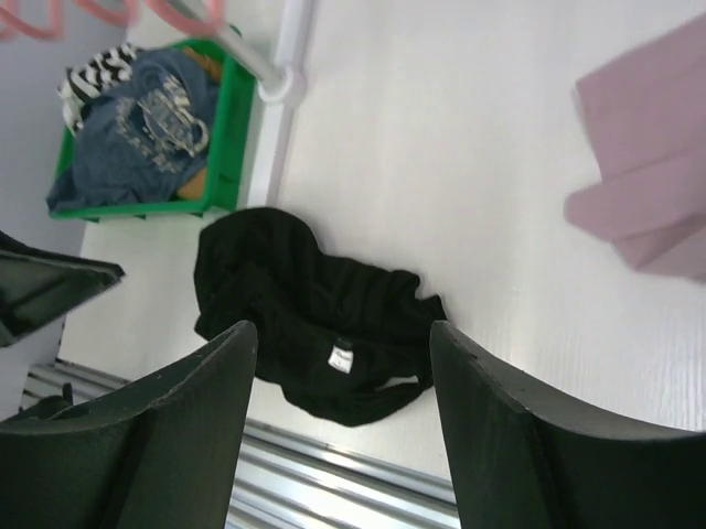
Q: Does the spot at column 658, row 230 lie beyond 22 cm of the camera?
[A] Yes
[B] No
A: A
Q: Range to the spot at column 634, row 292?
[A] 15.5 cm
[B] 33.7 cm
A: B
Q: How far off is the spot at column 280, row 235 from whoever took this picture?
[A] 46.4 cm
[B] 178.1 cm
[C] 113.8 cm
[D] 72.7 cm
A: A
